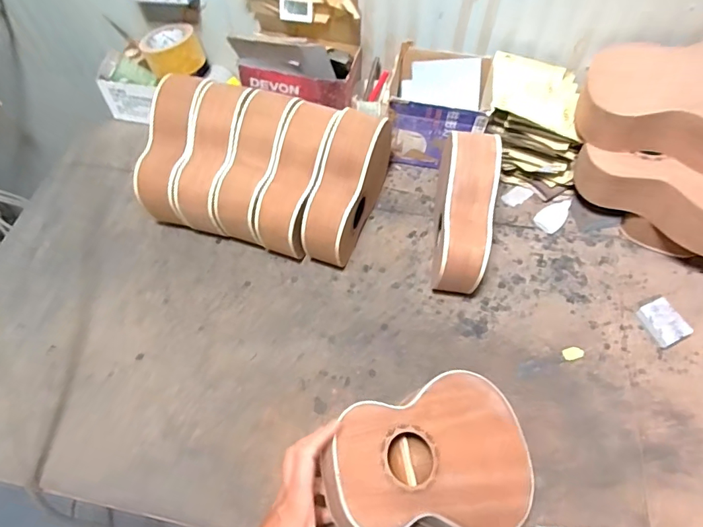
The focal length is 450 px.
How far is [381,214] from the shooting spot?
79.5 cm

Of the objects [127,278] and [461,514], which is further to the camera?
[127,278]

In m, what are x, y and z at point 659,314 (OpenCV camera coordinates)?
(0.456, 0.076, 0.658)

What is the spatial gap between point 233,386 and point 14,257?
433 millimetres

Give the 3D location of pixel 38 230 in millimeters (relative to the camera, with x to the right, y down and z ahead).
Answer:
(-537, -57, 775)

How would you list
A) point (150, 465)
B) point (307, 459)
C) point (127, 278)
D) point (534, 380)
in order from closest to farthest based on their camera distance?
point (307, 459) < point (150, 465) < point (534, 380) < point (127, 278)

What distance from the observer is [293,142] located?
2.188 ft

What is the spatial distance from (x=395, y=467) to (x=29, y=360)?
1.781 feet

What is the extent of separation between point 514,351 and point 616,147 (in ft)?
1.136

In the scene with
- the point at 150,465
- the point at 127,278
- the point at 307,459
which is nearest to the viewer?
the point at 307,459

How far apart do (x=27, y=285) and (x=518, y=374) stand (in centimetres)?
76.7

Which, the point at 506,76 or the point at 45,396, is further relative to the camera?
the point at 506,76

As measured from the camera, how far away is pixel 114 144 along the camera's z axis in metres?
0.914

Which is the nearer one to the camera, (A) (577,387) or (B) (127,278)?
(A) (577,387)

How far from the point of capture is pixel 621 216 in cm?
74.8

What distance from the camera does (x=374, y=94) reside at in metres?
0.846

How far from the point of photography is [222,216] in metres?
0.673

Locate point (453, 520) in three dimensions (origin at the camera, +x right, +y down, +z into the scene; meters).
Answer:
(0.111, 0.278, 0.484)

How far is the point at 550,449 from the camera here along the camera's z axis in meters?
0.594

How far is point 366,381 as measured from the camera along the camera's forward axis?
64.2cm

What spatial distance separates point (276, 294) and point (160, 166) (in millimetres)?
265

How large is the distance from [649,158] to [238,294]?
664 mm

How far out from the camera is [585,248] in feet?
2.470
